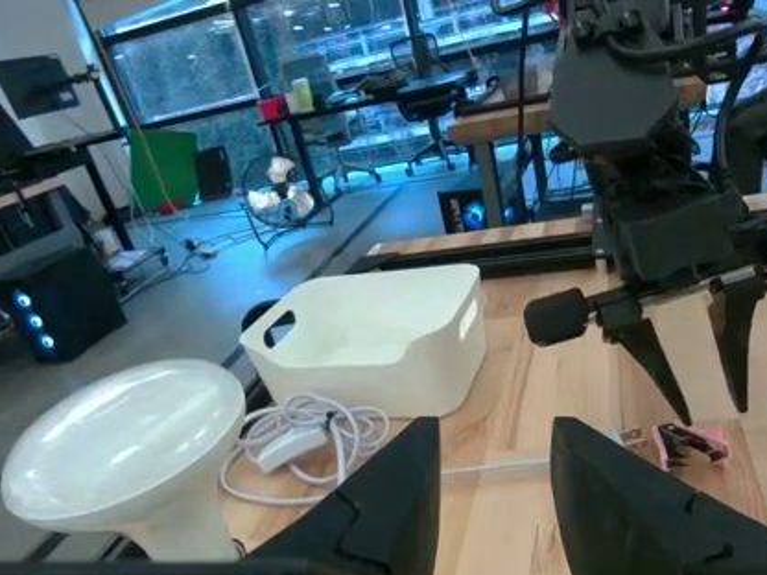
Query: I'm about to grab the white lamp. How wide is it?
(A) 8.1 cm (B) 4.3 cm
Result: A
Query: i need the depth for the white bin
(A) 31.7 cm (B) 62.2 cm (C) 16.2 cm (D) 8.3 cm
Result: B
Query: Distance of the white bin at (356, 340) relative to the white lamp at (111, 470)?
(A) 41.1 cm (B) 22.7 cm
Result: A
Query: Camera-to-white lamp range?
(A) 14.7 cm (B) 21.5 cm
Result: B
